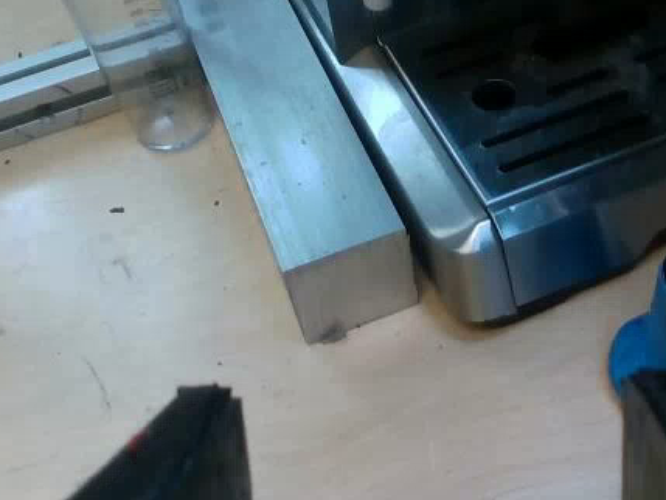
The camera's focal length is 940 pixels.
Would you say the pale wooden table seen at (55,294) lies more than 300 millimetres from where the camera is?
Yes.
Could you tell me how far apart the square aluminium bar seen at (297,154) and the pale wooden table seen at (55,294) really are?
132 millimetres.
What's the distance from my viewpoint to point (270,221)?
376 millimetres.
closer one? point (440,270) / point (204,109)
Point (440,270).
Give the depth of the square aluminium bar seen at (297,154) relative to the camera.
397 millimetres.
